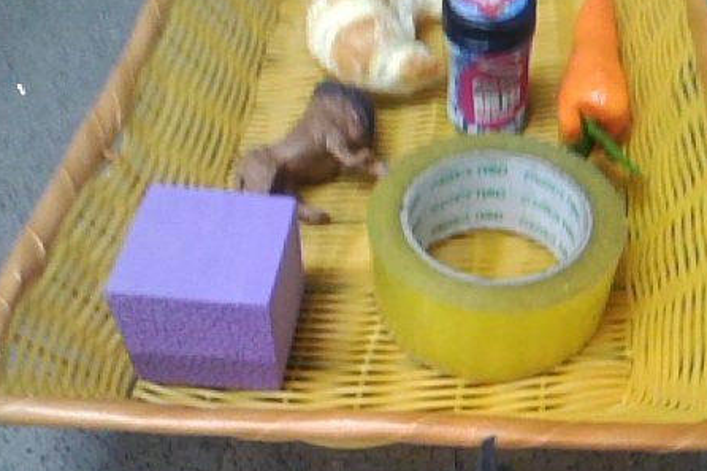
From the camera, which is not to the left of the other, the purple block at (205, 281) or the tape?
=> The tape.
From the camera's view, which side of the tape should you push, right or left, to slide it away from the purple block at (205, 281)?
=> Left.
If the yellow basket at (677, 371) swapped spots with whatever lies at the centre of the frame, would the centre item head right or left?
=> Right.
